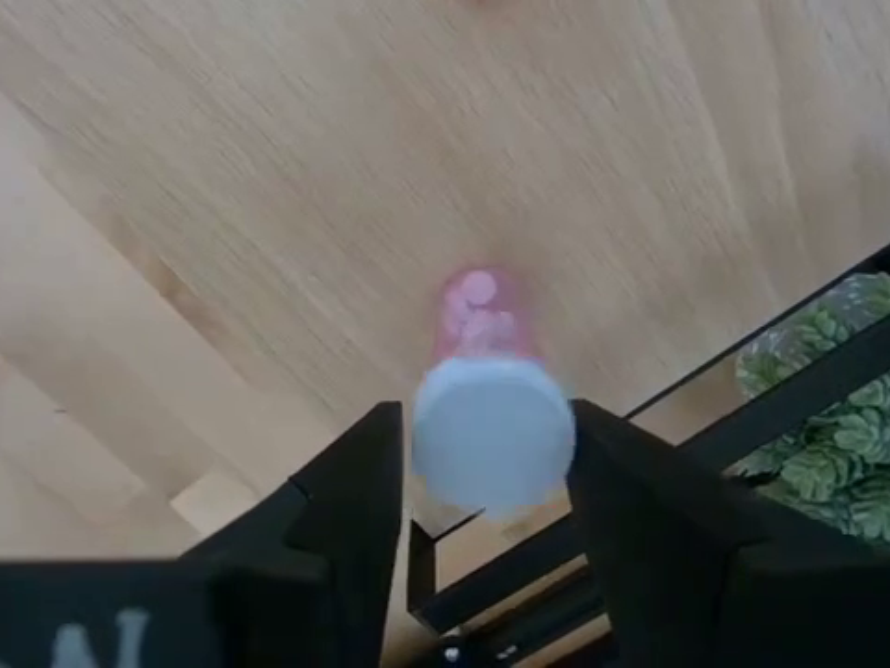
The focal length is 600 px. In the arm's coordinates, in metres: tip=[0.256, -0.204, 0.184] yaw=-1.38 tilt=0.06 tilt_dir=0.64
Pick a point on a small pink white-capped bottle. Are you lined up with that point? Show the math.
Small pink white-capped bottle: pixel (486, 412)
Spot straight below the gripper: (483, 436)
Error right in the picture ≈ -0.001 m
Error up in the picture ≈ 0.010 m
Picture right, in the arm's axes = (cos(yaw), sin(yaw)) = (cos(-1.38), sin(-1.38)) = (0.190, -0.982)
Picture up, in the arm's axes = (-sin(yaw), cos(yaw)) = (0.982, 0.190)
Move = error right * picture right + error up * picture up = -0.001 * (0.190, -0.982) + 0.010 * (0.982, 0.190) = (0.010, 0.003) m
New position = tip + move = (0.256, -0.204) + (0.010, 0.003) = (0.266, -0.201) m
Length of the move = sqrt(0.010^2 + 0.003^2) = 0.010 m
Lined up (within 0.02 m)? 0.010 < 0.02, so yes
